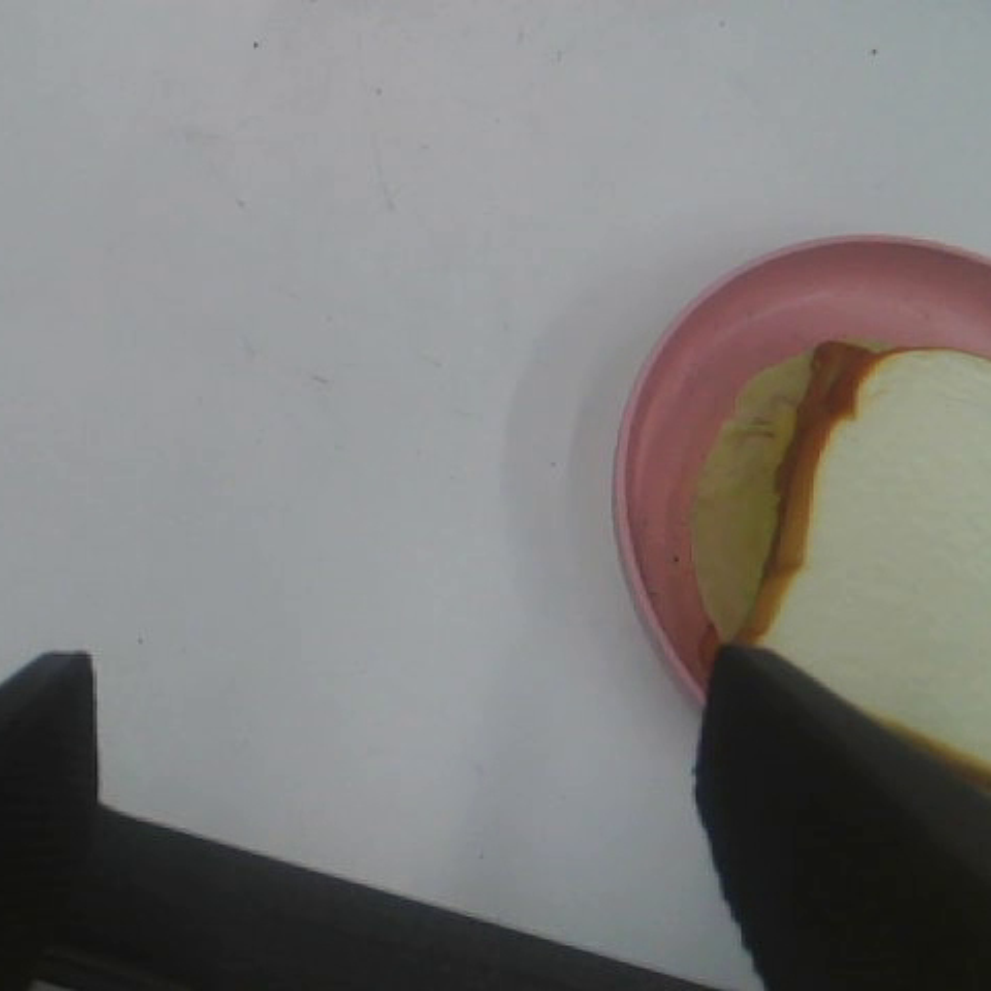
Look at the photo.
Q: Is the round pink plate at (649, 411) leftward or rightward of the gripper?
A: Right.
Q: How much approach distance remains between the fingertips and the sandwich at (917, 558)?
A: 18.7 cm.
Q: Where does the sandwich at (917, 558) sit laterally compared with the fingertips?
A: Right by 16.5 cm.
